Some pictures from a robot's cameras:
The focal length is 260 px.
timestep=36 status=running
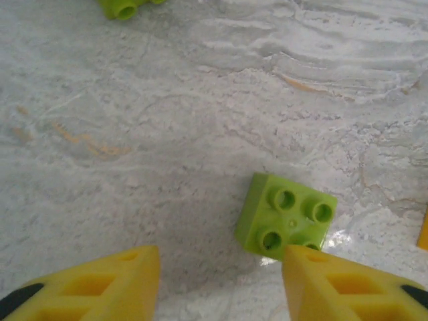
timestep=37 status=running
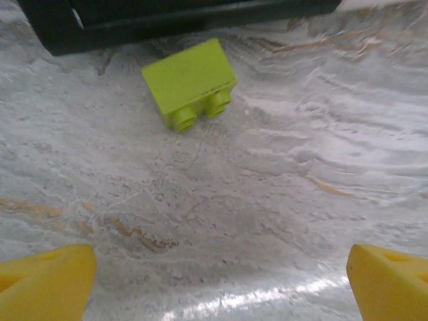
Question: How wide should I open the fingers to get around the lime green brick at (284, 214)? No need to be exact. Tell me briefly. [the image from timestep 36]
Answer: Approximately 4 cm.

